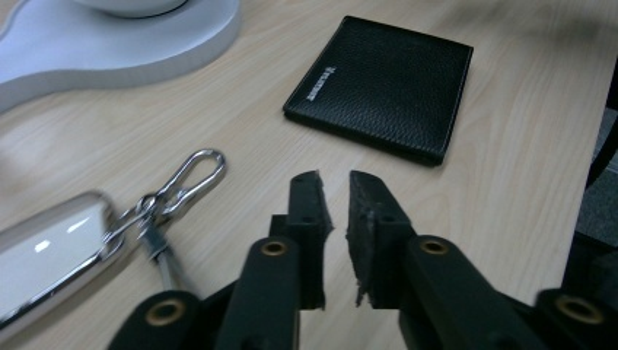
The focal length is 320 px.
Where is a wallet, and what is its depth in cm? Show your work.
Location: (378, 91)
Edges: (315, 61), (456, 108)
Apparent span = √((456 − 315)² + (108 − 61)²) = 149 px
True span ≈ 9.8 cm
Distance from the camera = focal length × true span ÷ apparent span = 320 × 9.8 ÷ 149 = 21.0 cm
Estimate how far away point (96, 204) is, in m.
0.145
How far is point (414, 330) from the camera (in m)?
0.071
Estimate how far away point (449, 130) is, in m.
0.187
